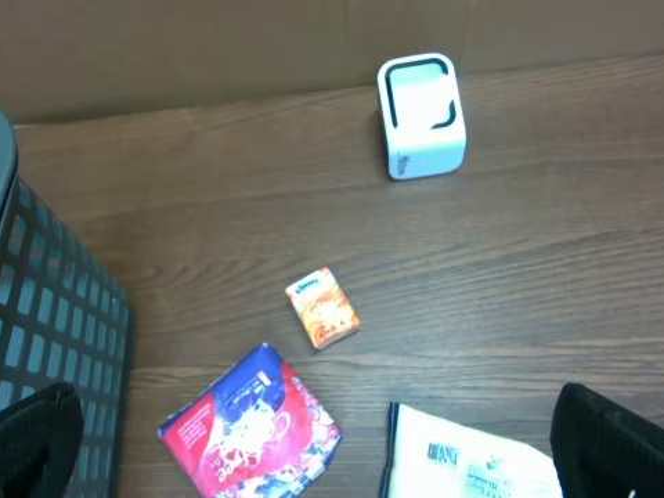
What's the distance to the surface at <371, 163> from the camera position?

58.0 cm

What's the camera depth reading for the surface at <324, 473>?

43.5 cm

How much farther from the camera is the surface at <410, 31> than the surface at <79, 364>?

20.3 cm

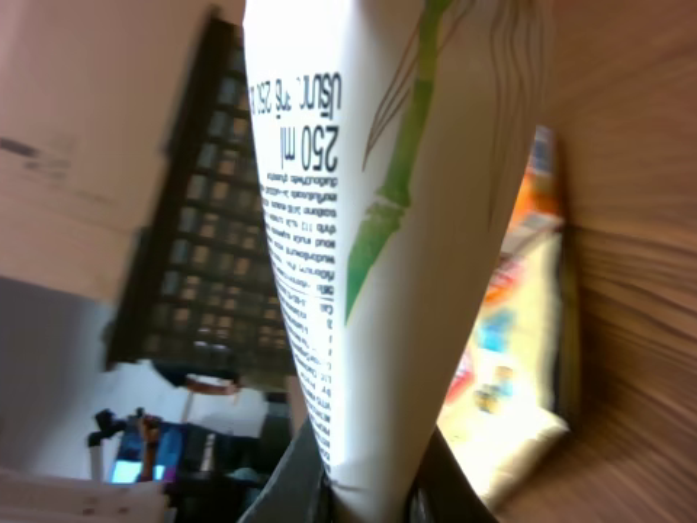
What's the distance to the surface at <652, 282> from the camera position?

20.0 cm

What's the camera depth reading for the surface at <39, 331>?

320.8 cm

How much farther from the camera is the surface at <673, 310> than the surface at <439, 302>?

12.3 cm

